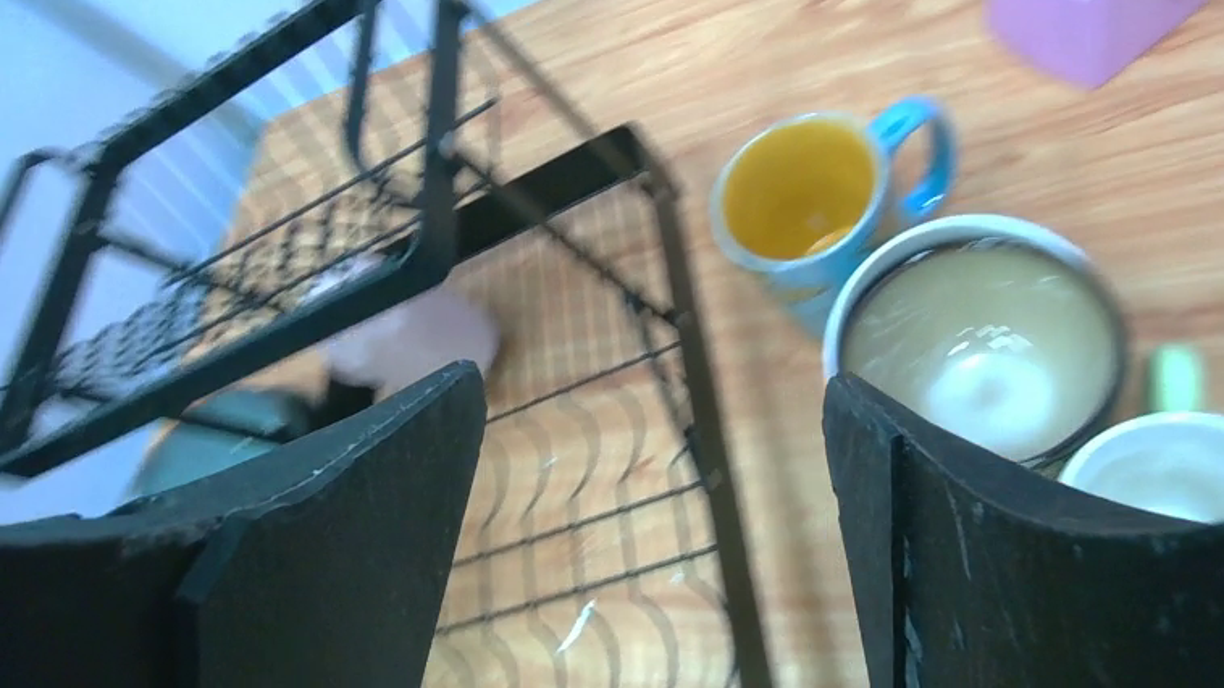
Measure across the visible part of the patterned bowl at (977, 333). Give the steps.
Physical span ≈ 10.9 cm
Opposite edges: (858, 268), (1122, 386)
Span in the image = √((1122 - 858)² + (386 - 268)²) = 289 px
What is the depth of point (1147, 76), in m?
0.39
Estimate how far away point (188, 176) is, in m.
0.84
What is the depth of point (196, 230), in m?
0.84
